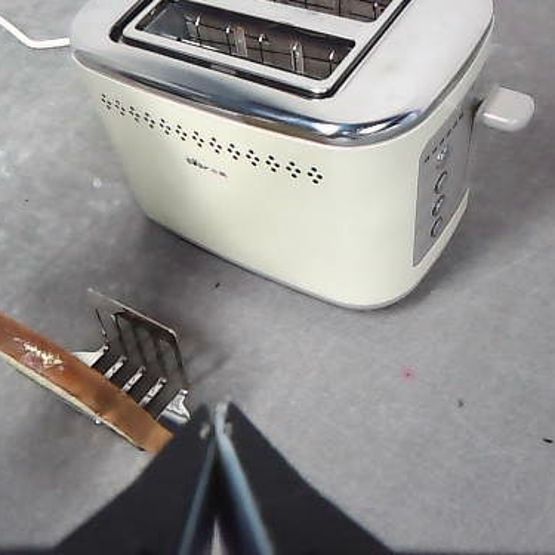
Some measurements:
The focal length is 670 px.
Prompt: Which way should you move, and how far in each direction, so you point directly at the toaster at pixel (283, 88), in centimeters? No need to be exact. Digits only. Positive means right and up.
Response: 3, 4

Prompt: Distance from the jaw tips to the toaster at pixel (283, 88) along the approach axis, in centimeters? No need to be exact. Digits only.
Response: 27

